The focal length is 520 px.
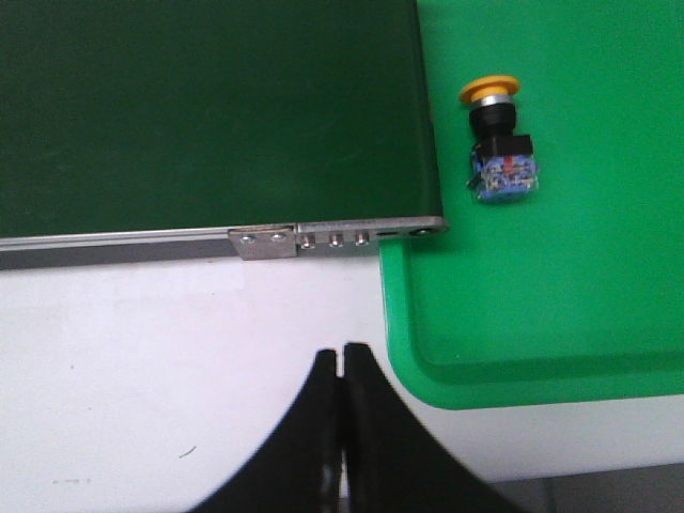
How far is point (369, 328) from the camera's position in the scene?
12.68 inches

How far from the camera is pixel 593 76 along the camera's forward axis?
1.220 ft

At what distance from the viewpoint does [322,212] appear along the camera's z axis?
0.882ft

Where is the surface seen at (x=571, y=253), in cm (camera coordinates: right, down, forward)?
(14.9, 0.6, 34.0)

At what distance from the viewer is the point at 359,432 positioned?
8.4 centimetres

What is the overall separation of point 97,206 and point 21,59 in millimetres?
90

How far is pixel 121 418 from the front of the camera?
0.981 ft

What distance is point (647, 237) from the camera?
34.7 centimetres

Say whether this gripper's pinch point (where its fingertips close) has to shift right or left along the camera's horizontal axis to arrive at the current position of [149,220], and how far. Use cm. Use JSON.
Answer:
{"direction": "left", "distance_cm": 9.7}

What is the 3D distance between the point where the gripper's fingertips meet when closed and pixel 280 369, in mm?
204

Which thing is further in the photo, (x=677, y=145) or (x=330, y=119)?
(x=677, y=145)

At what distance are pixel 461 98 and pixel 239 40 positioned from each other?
14.7cm

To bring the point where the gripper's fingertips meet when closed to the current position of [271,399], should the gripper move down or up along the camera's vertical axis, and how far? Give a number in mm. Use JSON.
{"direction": "down", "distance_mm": 58}

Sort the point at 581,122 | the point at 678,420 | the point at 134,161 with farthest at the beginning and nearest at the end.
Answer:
the point at 581,122, the point at 678,420, the point at 134,161

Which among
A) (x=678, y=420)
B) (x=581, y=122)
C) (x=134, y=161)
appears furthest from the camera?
(x=581, y=122)

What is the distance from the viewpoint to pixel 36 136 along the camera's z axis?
26.6cm

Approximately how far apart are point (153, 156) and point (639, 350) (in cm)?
30.6

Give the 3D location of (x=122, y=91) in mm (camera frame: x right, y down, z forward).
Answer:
(-112, -79, 274)

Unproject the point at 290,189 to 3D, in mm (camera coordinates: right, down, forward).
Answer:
(-25, -28, 270)

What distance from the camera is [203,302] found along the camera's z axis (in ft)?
1.05

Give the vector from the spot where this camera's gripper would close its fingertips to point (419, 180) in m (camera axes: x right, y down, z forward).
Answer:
(0.039, -0.066, 0.160)

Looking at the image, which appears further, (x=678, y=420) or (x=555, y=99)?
(x=555, y=99)

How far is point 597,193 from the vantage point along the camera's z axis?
1.153 feet

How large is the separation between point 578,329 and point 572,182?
97 millimetres

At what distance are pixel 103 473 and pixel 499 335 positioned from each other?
0.791 ft

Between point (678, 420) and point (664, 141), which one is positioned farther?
point (664, 141)

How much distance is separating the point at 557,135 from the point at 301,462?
13.47 inches
